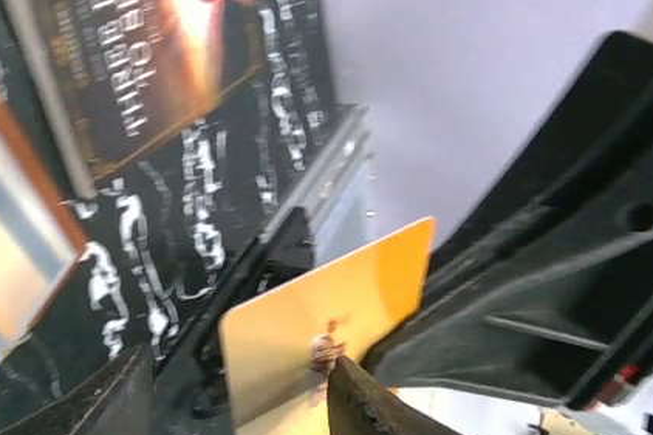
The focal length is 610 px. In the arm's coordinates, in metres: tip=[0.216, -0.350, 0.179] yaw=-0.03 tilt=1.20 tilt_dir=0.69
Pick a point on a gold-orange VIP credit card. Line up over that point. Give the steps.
Gold-orange VIP credit card: pixel (350, 302)
Going straight down, the gripper lands at: (236, 364)
Gap right in the image ~ 0.002 m
Gap up in the image ~ 0.018 m
Image right, in the arm's axes = (cos(yaw), sin(yaw)) = (cos(-0.03), sin(-0.03)) = (1.000, -0.030)
Image up, in the arm's axes = (-sin(yaw), cos(yaw)) = (0.030, 1.000)
Move = gap right * image right + gap up * image up = 0.002 * (1.000, -0.030) + 0.018 * (0.030, 1.000) = (0.003, 0.018) m
Target = tip + move = (0.216, -0.350) + (0.003, 0.018) = (0.219, -0.332) m
Distance to move = sqrt(0.003**2 + 0.018**2) = 0.018 m
Lined up already (within 0.02 m)? 0.018 < 0.02, so yes
